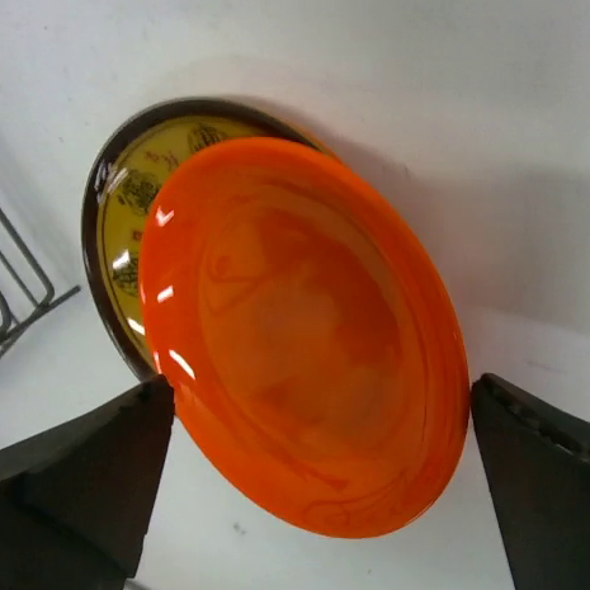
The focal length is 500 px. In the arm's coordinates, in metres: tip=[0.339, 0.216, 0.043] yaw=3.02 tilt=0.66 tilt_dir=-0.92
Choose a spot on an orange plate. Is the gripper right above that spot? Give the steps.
Orange plate: at (310, 335)
Going straight down, the gripper lands at: (364, 339)
Offset right in the image: about -0.023 m
Offset up in the image: about -0.004 m
Image right, in the arm's axes = (cos(yaw), sin(yaw)) = (cos(3.02), sin(3.02)) = (-0.993, 0.121)
Image up, in the arm's axes = (-sin(yaw), cos(yaw)) = (-0.121, -0.993)
Move = offset right * image right + offset up * image up = -0.023 * (-0.993, 0.121) + (-0.004) * (-0.121, -0.993) = (0.023, 0.001) m
New position = tip + move = (0.339, 0.216) + (0.023, 0.001) = (0.362, 0.217) m
Distance to move = sqrt(0.023^2 + 0.001^2) = 0.023 m
Lined up (within 0.02 m)? 0.023 >= 0.02, so no
